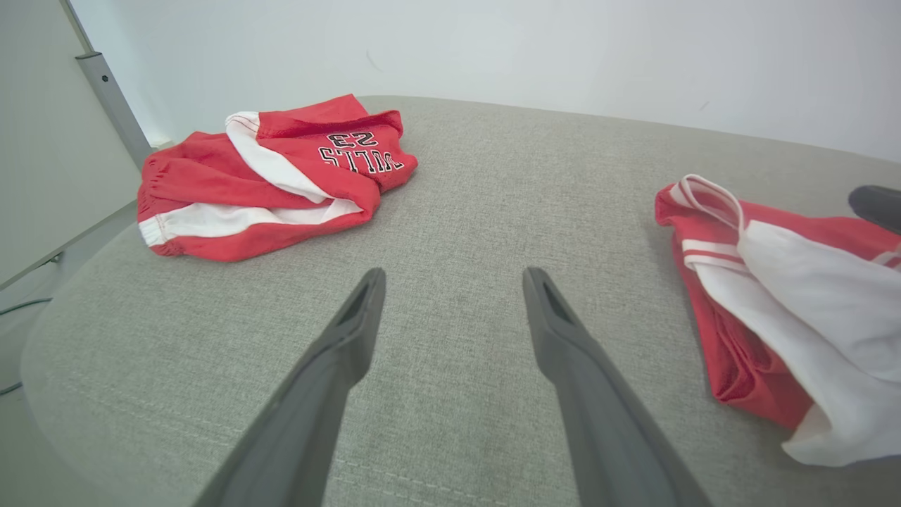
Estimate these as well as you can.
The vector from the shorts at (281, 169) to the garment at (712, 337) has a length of 28.0 centimeters.
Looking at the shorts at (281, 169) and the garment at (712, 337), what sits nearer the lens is the garment.
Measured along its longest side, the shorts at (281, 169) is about 19.8 centimeters.
